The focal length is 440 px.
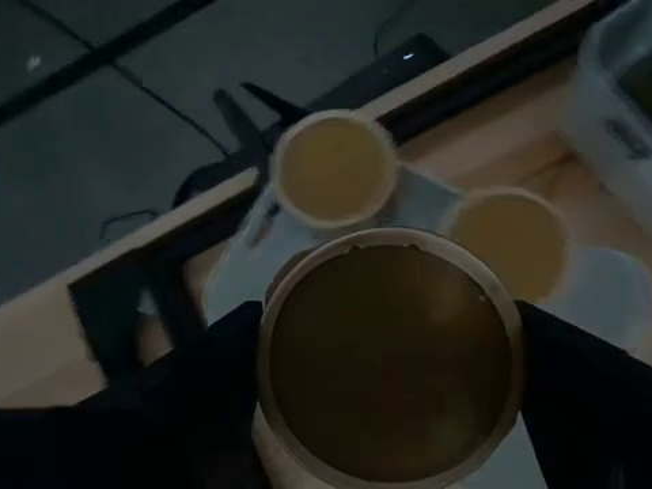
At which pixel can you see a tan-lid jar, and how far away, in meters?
(386, 356), 0.096 meters

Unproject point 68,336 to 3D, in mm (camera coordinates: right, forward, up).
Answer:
(-195, 336, -69)

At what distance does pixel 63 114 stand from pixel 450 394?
63.69 inches

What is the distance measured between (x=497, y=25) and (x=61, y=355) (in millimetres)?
1274

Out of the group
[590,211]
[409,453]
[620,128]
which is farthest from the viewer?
[590,211]

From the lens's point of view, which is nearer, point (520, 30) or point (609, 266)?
point (609, 266)

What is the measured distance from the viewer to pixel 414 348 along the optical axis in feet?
0.313

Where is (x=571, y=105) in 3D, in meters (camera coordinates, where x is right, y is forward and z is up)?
(0.152, 0.266, 0.086)

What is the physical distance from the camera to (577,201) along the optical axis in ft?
0.947

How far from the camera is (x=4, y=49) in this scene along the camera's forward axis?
148.4 centimetres

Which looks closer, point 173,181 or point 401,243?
point 401,243

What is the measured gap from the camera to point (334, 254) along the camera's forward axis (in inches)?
3.91

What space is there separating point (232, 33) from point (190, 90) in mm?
215

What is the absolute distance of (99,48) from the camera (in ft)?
4.648

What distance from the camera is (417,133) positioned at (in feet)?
1.032

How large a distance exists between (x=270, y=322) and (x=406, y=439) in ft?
0.129

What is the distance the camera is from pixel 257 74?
1.294m

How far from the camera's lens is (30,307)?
1.138 feet
